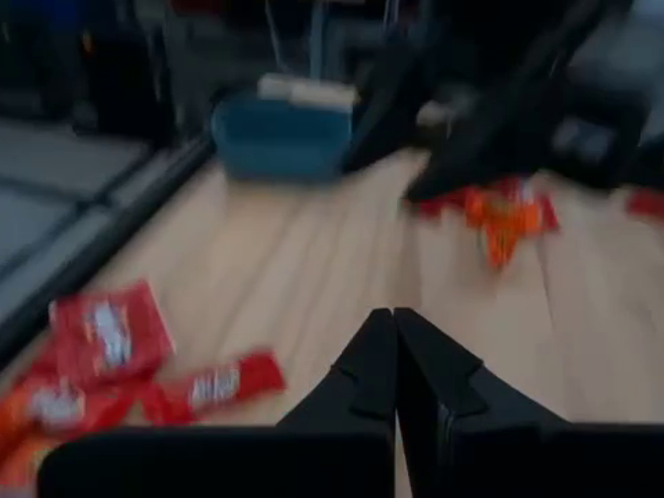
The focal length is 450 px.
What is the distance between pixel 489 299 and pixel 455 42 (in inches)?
8.94

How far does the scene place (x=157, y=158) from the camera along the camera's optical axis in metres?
2.29

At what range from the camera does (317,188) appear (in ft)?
1.71

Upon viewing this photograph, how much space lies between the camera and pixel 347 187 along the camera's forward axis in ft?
1.74

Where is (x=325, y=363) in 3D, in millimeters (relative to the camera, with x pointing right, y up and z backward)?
(-5, -85, -331)

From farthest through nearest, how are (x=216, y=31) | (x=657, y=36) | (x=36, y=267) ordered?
1. (x=657, y=36)
2. (x=216, y=31)
3. (x=36, y=267)

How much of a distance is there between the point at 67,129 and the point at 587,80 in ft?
9.22

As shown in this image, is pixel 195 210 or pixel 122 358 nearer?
pixel 122 358

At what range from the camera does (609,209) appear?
1.739ft

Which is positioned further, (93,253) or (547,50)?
(93,253)

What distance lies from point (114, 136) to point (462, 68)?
8.387 feet

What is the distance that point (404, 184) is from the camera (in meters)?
0.54

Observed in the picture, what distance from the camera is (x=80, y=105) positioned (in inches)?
94.82

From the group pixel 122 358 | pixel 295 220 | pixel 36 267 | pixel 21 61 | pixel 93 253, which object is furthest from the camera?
pixel 21 61

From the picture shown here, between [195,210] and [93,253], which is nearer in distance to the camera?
[93,253]

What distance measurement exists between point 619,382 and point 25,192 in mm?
2279

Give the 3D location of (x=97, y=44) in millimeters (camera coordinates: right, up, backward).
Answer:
(-1112, 968, -2146)

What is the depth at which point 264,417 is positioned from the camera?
0.967ft

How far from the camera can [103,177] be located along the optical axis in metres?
2.11

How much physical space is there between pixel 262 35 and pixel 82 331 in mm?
2735

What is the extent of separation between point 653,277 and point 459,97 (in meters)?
0.32

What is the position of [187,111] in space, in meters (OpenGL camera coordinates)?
(-0.814, 0.775, -2.547)

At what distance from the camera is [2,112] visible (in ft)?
8.35
